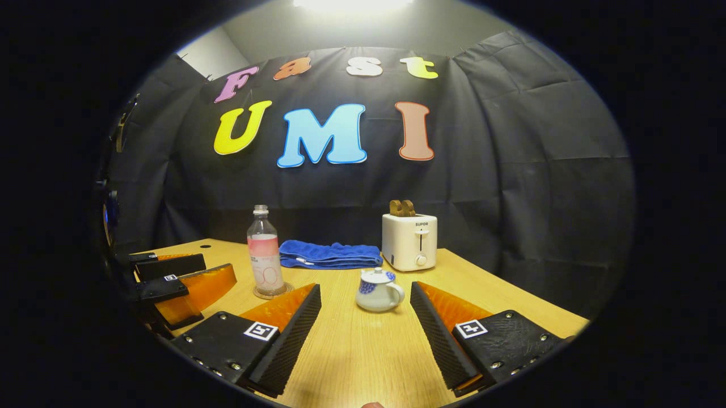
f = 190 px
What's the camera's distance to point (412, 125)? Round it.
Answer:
approximately 0.65 m
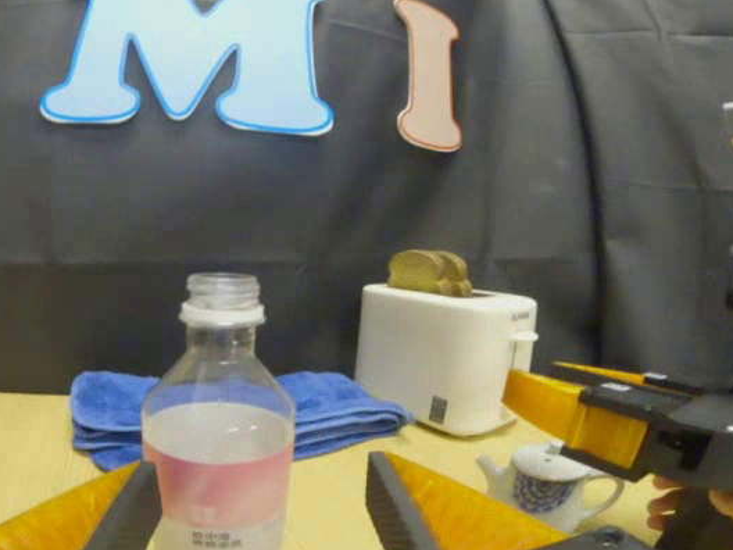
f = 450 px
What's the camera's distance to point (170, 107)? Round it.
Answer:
approximately 0.40 m
